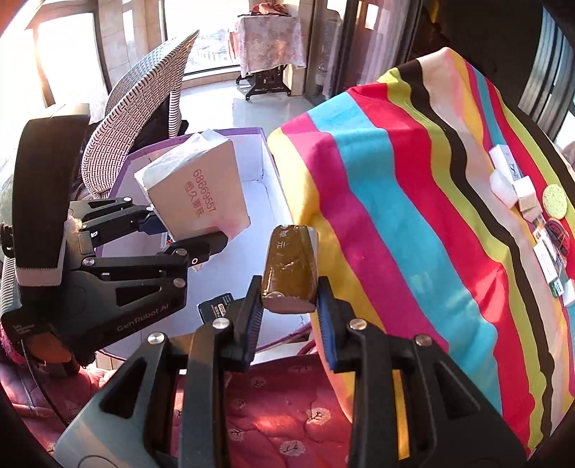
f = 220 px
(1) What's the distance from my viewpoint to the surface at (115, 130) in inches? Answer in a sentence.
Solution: The camera is 11.8 in from the surface at (115, 130).
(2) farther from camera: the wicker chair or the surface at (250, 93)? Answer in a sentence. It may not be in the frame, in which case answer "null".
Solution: The more distant is the surface at (250, 93).
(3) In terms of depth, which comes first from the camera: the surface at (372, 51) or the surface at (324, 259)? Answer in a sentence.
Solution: The surface at (324, 259) sits closer.
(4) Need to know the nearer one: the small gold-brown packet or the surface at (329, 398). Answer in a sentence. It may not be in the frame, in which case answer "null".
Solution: I'd say the small gold-brown packet.
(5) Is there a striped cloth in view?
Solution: Yes.
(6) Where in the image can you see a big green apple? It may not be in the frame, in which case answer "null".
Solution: null
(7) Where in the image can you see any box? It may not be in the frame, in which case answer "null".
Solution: (259, 169)
